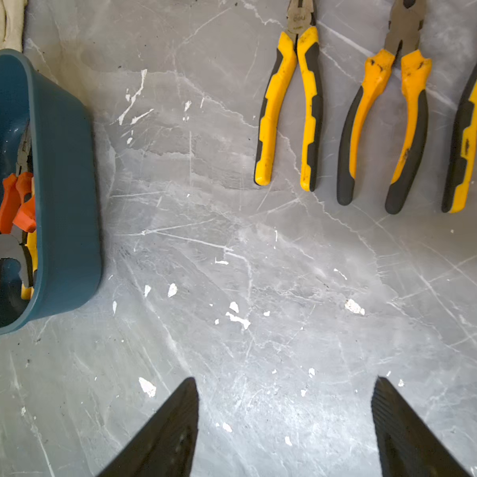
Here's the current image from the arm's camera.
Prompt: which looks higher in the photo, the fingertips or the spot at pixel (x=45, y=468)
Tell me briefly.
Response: The fingertips are higher in the photo.

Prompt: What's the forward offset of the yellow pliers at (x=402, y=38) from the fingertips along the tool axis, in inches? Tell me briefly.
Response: 6.8 inches along the approach axis.

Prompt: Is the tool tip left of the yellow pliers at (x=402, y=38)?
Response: Yes.

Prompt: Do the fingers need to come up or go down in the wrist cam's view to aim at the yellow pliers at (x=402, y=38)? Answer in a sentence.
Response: Go up.

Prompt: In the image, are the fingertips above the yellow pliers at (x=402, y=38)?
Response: No.

